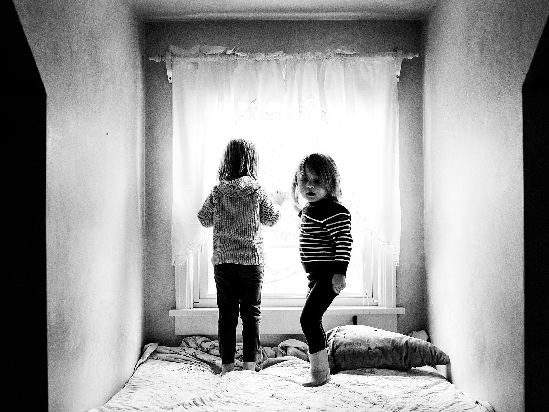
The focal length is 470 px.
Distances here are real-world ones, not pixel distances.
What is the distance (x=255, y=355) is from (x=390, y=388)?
0.68 metres

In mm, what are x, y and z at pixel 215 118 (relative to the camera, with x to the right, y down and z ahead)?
(-336, -497, 2654)

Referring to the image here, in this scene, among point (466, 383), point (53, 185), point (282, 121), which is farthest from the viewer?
point (282, 121)

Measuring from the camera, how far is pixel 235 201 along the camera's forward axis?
2.38m

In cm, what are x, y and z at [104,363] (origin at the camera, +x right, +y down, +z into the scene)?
(-75, 69, 207)

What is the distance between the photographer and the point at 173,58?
266cm

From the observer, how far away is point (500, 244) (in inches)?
68.8

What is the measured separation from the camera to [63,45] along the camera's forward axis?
1682mm

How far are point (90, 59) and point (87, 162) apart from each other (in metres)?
0.44

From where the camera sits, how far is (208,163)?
2643 mm

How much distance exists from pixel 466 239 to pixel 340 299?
36.2 inches

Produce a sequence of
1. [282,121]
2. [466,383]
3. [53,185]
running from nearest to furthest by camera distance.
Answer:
[53,185] < [466,383] < [282,121]

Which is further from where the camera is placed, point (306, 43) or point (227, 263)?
point (306, 43)

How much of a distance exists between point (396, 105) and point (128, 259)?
1692 millimetres

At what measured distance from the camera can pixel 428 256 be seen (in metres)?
2.68

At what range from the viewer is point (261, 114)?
8.70 feet

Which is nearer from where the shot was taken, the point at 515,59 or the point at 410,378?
the point at 515,59

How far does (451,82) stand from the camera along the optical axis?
227 cm

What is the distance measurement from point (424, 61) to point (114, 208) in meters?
1.91

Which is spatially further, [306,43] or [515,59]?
[306,43]

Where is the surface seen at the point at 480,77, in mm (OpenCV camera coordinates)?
(852, -532, 1926)

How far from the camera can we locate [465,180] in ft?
6.88

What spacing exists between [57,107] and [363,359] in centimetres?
175
